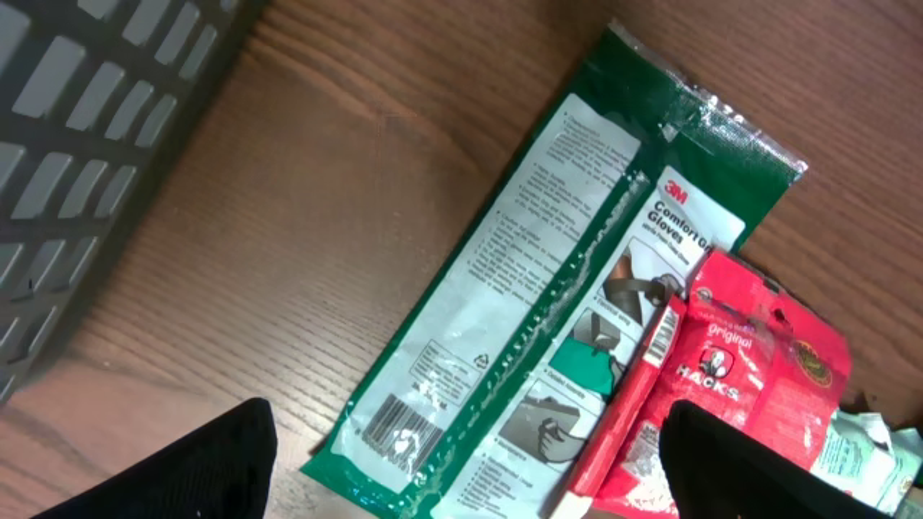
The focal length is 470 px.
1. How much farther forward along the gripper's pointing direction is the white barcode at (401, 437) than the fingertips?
11.8 cm forward.
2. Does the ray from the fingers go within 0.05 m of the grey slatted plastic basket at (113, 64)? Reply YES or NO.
NO
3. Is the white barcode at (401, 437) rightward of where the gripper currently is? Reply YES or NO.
NO
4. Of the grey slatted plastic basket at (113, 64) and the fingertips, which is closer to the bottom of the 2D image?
The fingertips are nearer the bottom of the 2D image than the grey slatted plastic basket at (113, 64).
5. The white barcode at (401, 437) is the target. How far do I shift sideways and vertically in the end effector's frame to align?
It's 3.4 cm left and 13.0 cm down.
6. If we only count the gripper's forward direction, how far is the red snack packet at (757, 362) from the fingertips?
12.8 cm more.
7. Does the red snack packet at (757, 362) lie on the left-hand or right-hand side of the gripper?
Right.
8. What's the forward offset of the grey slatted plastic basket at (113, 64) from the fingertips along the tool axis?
It's 10.2 cm.
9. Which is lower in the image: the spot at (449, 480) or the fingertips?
In the image, the spot at (449, 480) appears lower than the fingertips.
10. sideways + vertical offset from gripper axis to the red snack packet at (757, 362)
It's 15.7 cm right and 8.6 cm down.
